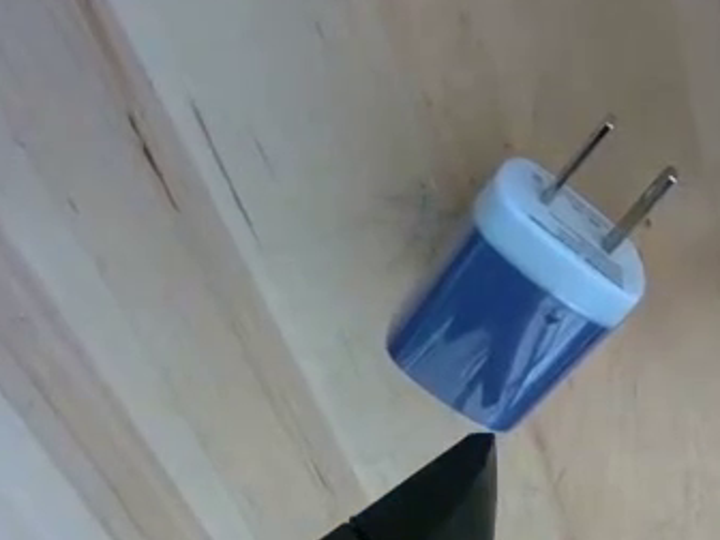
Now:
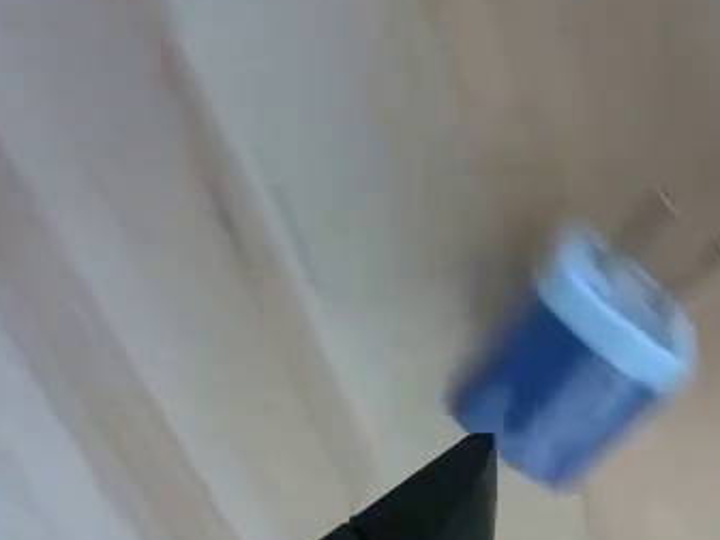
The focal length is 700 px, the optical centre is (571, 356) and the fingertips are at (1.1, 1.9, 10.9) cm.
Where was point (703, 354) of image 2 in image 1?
[652, 286]
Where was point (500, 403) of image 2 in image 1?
[441, 343]
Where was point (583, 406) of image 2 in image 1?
[528, 343]
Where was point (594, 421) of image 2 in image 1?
[540, 359]
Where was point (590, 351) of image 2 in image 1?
[535, 285]
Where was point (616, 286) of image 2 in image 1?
[559, 217]
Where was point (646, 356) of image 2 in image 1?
[592, 290]
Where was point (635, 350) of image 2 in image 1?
[581, 283]
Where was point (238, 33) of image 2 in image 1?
out of view
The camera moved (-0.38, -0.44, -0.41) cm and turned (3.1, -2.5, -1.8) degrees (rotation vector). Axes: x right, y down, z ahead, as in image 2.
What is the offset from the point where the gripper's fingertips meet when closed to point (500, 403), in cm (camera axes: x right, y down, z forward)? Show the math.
In image 1: (441, 343)
Lens distortion: small
Without the rotation = (441, 343) rotated by (-3.1, 2.5, 1.8) degrees = (472, 377)
Shift in x = 472 − 500 = -28 px
Pixels from centre = 472 − 571 = -99 px
Depth = (focal length × move right − pixels from centre × move ahead) / shift = (700 × (-0.38) − (-99) × (-0.41)) / (-28) = (-266 − 40.59) / (-28) = -306.59 / (-28) = 10.9 cm
Right of the camera = (x − centre x) × depth / focal length = (500 − 571) × 10.9 / 700 = -1.1 cm
Down from the camera = (y − centre y) × depth / focal length = (403 − 356) × 10.9 / 700 = 0.7 cm
Offset = (right, down, depth) − fingertips = (-1.1, 0.7, 10.9) − (1.1, 1.9, 10.9) = (-2.2, -1.2, 0.0) cm
If I closed now, would that point be between the fingertips? maybe
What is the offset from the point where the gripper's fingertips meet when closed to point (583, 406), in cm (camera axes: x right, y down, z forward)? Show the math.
In image 1: (528, 343)
Lens distortion: small
Without the rotation = (528, 343) rotated by (-3.1, 2.5, 1.8) degrees = (558, 380)
Shift in y = 380 − 406 = -26 px
Pixels from centre = 380 − 356 = 24 px
Depth = (focal length × move down − pixels from centre × move ahead) / shift = (700 × (-0.44) − 24 × (-0.41)) / (-26) = (-308 − (-9.84)) / (-26) = -298.16 / (-26) = 11.5 cm
Right of the camera = (x − centre x) × depth / focal length = (583 − 571) × 11.5 / 700 = 0.2 cm
Down from the camera = (y − centre y) × depth / focal length = (406 − 356) × 11.5 / 700 = 0.8 cm
Offset = (right, down, depth) − fingertips = (0.2, 0.8, 11.5) − (1.1, 1.9, 10.9) = (-0.9, -1.1, 0.6) cm
If I closed now, would that point be between the fingertips? maybe
